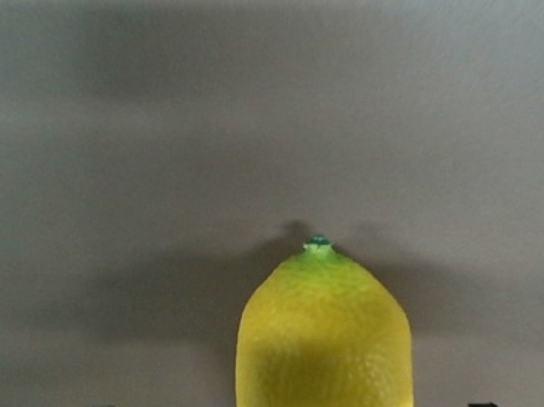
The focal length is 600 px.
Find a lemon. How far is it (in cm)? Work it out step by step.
Location: (324, 337)
Edge pixels: (237, 374), (412, 369)
Span in pixels = √((412 − 237)² + (374 − 369)²) = 175 px
Real span ≈ 5.4 cm
Depth = focal length × real span / span in pixels = 600 × 5.4 / 175 = 18.5 cm
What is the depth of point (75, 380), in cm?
23.4
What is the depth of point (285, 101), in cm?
19.7
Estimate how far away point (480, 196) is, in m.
0.21
